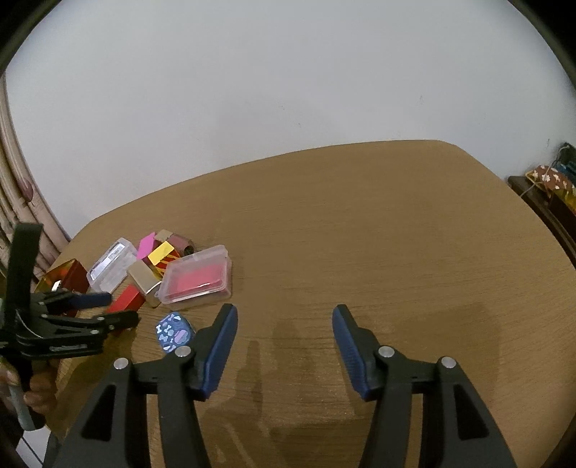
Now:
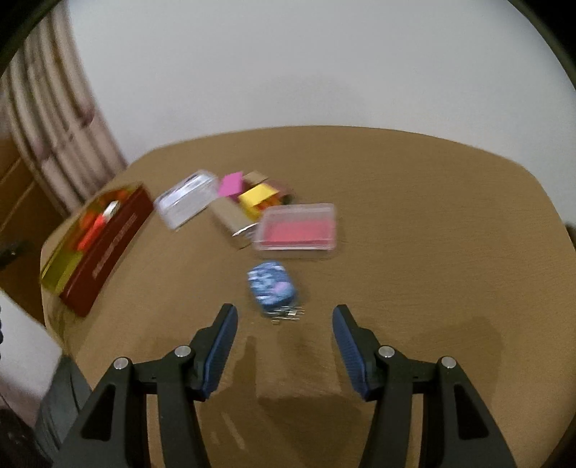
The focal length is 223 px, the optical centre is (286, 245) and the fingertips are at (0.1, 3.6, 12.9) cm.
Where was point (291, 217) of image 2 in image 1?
[189, 267]
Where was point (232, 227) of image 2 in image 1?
[142, 288]
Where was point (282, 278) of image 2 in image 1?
[181, 327]
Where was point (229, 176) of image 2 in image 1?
[144, 239]
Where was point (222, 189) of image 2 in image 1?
[139, 252]
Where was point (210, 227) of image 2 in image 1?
[131, 290]
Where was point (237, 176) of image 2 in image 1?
[150, 237]
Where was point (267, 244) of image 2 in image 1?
[170, 298]
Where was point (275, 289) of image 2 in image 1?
[175, 338]
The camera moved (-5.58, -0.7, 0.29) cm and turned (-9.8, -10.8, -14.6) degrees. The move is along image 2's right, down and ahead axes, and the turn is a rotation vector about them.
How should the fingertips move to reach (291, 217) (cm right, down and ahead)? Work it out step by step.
In image 1: (189, 267)
Lens distortion: too large to triangulate
Depth: about 20.8 cm
Right of the camera = (x - centre x) * depth / focal length = (291 - 286) * 20.8 / 223 = 0.5 cm
Down from the camera = (y - centre y) * depth / focal length = (217 - 245) * 20.8 / 223 = -2.6 cm
Offset = (right, down, depth) - fingertips = (0.5, -2.6, 20.8) - (0.1, 3.6, 12.9) = (0.4, -6.2, 7.9) cm
Would the fingertips close on that exact spot? no
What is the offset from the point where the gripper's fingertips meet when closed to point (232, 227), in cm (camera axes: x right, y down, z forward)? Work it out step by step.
In image 1: (142, 288)
Lens distortion: too large to triangulate
Depth: about 21.5 cm
Right of the camera: about -5.4 cm
Down from the camera: about -1.8 cm
Offset = (right, down, depth) - fingertips = (-5.4, -1.8, 21.5) - (0.1, 3.6, 12.9) = (-5.5, -5.4, 8.6) cm
Would the fingertips close on that exact spot? no
